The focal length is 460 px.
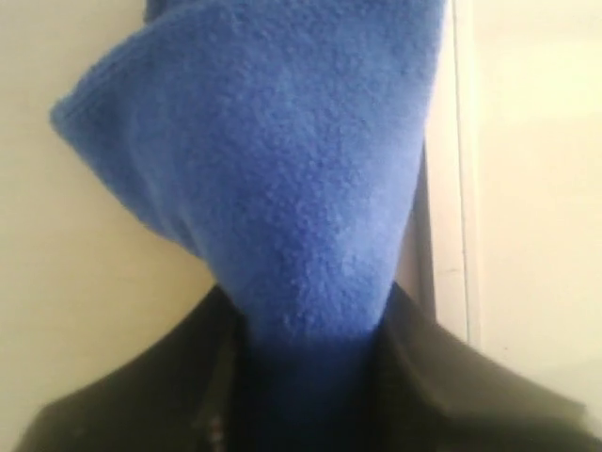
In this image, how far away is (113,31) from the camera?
0.134m

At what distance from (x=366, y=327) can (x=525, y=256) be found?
102 millimetres

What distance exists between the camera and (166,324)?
0.149 meters

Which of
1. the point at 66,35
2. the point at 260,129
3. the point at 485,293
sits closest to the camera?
the point at 260,129

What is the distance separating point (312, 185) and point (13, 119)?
99 mm

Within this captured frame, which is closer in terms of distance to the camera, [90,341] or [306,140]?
[306,140]

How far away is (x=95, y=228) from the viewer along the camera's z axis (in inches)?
5.57

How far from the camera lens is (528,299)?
17.1 centimetres

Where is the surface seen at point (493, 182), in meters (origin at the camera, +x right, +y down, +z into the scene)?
(0.067, -0.008, 0.161)

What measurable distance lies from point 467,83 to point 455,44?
0.043 ft

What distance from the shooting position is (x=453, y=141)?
6.15 inches

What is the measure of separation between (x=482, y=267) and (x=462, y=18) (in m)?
0.085

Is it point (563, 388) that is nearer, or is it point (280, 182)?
point (280, 182)

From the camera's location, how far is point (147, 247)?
145mm

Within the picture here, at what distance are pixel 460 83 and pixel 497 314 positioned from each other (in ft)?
0.273

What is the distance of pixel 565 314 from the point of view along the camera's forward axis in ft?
0.571

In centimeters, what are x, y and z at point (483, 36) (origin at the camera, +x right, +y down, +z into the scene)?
(6.0, -5.5, 15.3)

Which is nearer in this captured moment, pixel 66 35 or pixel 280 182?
pixel 280 182

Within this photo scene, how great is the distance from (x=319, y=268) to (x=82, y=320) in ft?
0.313

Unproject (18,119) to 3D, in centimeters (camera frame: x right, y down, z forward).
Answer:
(-8.0, -2.5, 13.4)

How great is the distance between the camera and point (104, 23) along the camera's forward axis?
13.3 cm

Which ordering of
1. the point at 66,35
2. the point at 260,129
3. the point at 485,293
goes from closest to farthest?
the point at 260,129 → the point at 66,35 → the point at 485,293

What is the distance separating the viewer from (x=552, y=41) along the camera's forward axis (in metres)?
0.157
